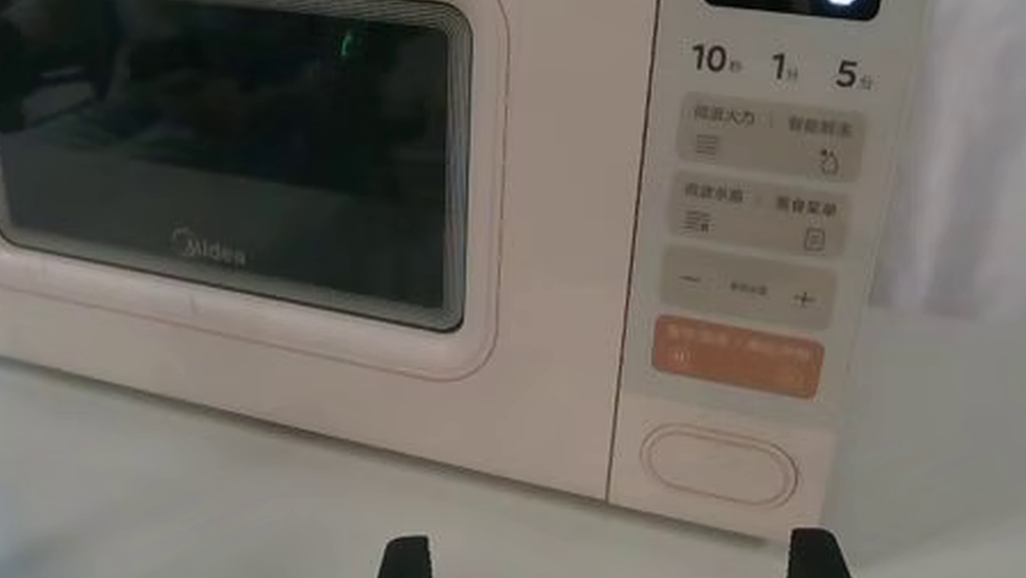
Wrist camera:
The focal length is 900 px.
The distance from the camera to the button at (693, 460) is 33.5 centimeters.
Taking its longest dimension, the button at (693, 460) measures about 5.7 centimeters.
